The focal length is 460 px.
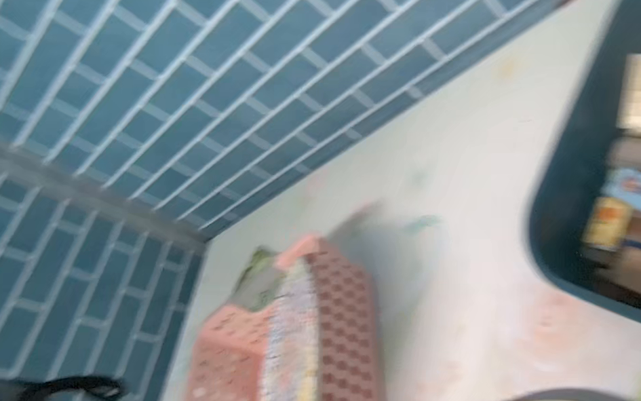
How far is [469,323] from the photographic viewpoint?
0.359 m

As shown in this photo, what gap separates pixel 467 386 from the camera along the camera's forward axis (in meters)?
0.338

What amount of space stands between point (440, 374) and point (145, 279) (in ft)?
2.247

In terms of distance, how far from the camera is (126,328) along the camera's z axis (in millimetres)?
882

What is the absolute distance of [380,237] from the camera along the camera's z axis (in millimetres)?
512

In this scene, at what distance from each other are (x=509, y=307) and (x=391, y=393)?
13.2 centimetres

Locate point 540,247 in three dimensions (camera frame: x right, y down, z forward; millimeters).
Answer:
(141, 29, 269)

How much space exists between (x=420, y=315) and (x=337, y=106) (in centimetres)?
35.2

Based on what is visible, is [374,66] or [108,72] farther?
[108,72]

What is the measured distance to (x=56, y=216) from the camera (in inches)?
34.92

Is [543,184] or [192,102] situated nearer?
[543,184]

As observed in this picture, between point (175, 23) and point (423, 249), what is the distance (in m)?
0.398

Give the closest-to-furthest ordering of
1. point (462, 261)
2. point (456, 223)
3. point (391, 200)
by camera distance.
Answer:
1. point (462, 261)
2. point (456, 223)
3. point (391, 200)

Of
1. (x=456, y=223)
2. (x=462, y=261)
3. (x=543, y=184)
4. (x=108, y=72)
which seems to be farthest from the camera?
(x=108, y=72)

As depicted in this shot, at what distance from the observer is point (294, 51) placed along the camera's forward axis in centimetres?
61.6

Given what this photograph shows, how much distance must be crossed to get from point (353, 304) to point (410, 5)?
31.9 centimetres

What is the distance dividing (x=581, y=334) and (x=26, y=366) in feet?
2.556

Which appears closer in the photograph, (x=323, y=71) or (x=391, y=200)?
(x=391, y=200)

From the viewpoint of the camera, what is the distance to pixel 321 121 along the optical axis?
70.3 cm

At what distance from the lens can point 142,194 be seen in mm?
930

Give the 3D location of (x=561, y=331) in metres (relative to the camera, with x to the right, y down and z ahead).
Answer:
(0.168, 0.087, 0.290)

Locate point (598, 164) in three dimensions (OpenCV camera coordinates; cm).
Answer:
(20.3, -2.5, 29.6)

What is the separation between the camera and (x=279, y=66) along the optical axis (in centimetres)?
64.0
